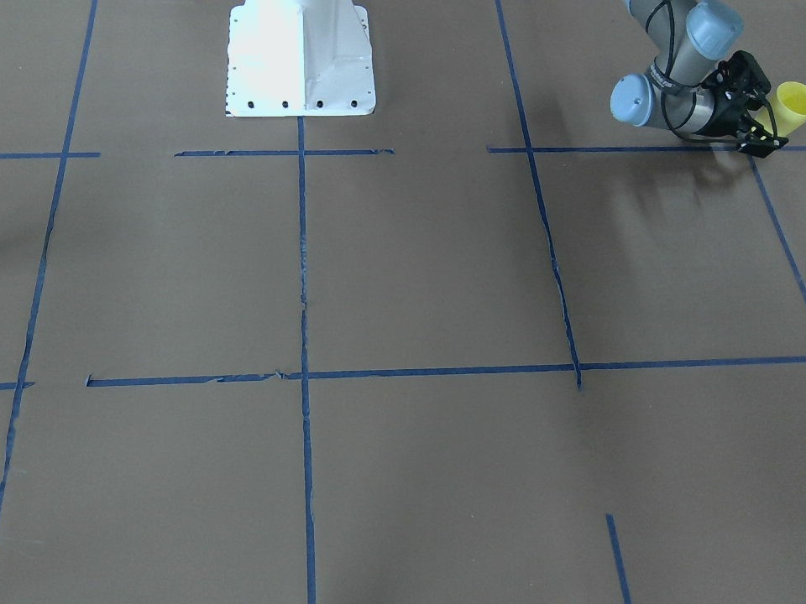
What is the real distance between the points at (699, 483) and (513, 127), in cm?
64.1
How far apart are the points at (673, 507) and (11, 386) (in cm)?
92.6
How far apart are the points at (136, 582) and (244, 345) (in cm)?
33.4
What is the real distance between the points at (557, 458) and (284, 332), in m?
0.43
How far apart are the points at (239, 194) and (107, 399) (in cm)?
38.5
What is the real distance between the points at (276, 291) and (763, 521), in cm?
74.5
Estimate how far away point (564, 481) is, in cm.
78.7
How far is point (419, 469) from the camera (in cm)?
78.7
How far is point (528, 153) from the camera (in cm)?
101.8
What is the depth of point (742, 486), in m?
0.80
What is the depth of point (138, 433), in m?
0.79
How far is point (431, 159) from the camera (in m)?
1.01
